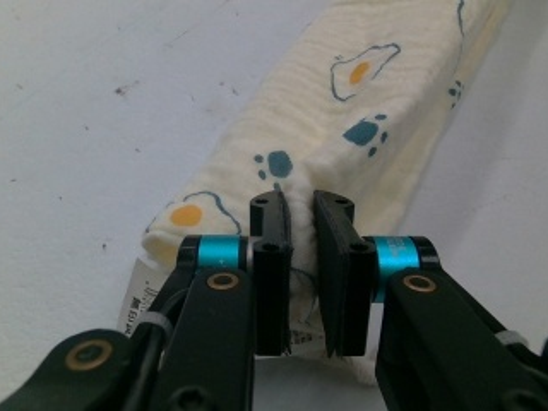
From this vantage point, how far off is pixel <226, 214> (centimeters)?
I'd estimate 13.4 cm.
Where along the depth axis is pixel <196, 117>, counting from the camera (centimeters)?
Pixel <196, 117> sits about 17.4 cm away.
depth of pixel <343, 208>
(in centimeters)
Roughly 9.9 cm from the viewpoint.
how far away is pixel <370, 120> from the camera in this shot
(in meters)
Its depth is about 0.149 m.
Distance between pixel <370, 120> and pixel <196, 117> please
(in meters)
About 0.080 m apart.
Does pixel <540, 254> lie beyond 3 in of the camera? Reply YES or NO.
YES.
